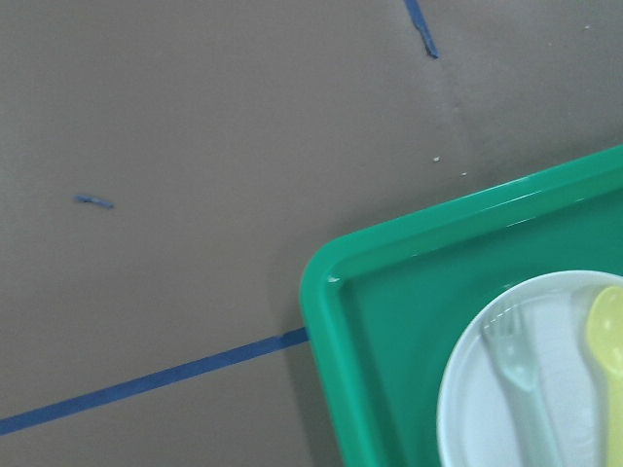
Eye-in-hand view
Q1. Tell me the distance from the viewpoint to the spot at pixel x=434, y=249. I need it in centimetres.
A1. 31.5 centimetres

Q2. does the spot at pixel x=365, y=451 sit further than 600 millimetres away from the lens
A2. No

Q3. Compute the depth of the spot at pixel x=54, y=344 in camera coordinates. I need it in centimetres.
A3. 30.8 centimetres

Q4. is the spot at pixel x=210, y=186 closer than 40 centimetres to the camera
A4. Yes

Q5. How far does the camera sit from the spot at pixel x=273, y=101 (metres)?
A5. 0.343 metres

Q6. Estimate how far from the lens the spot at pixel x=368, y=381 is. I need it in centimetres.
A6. 29.7 centimetres

